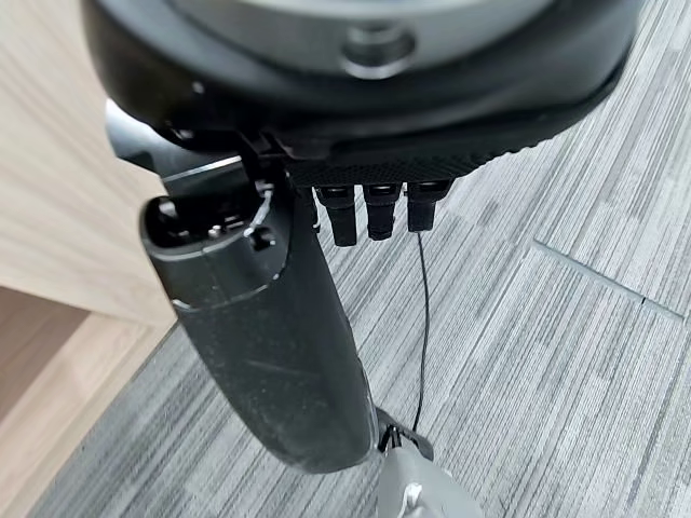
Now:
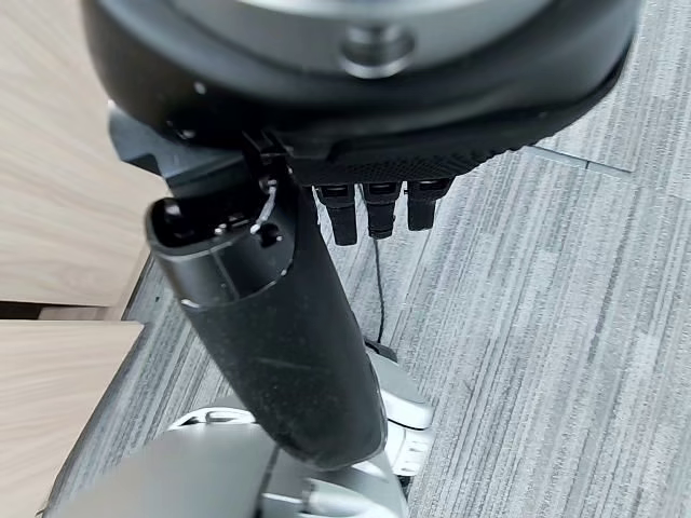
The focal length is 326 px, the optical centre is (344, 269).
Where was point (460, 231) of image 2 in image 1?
[515, 335]
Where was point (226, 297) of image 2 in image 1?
on the gripper
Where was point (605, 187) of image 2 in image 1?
[659, 326]
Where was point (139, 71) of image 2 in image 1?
on the gripper
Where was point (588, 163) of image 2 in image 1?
[645, 299]
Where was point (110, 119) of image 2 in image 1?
on the gripper
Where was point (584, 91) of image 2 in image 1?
on the gripper
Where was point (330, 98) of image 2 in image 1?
on the gripper
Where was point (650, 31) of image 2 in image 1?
out of view
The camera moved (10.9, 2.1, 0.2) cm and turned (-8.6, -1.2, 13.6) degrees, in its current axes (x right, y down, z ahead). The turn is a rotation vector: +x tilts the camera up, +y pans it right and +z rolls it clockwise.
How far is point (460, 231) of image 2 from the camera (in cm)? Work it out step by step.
Same point in image 1: (515, 335)
Lens distortion: small
Corrected for the turn = (515, 335) rotated by (8.6, 1.2, -13.6) degrees = (527, 243)
Disparity in x = 527 − 460 = 67 px
Pixels from centre = 527 − 344 = 183 px
Depth = (focal length × move right − pixels from centre × move ahead) ÷ disparity = (326 × 10.9 − 183 × 0.2) ÷ 67 = (3553.4 − 36.6) ÷ 67 = 3516.8 ÷ 67 = 52.5 cm
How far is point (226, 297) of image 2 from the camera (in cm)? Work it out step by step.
Same point in image 1: it moves with the camera, so can't triangulate
Depth ≈ 7.0 cm
